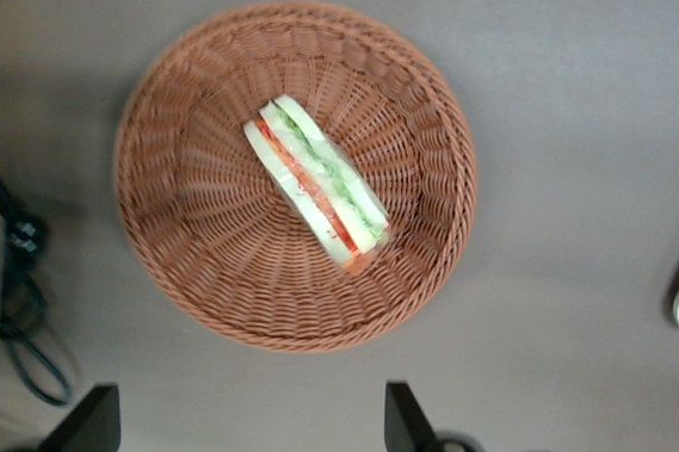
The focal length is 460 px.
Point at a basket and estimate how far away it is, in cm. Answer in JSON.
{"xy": [177, 245], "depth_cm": 42.4}
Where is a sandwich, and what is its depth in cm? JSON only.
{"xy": [315, 179], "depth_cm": 33.0}
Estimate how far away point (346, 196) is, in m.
0.320
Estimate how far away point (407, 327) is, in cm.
47.0
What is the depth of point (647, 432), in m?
0.498
